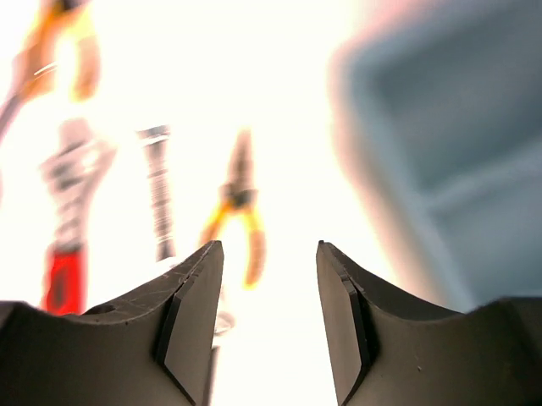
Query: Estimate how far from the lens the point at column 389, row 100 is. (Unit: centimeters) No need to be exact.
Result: 31
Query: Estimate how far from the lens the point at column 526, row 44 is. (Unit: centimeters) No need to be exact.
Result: 29
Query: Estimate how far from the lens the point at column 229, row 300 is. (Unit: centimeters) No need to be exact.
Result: 33
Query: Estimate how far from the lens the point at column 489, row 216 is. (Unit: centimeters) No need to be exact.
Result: 33
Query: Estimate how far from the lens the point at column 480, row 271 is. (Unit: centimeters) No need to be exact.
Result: 33
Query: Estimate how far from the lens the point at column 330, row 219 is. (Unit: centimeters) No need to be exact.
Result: 33
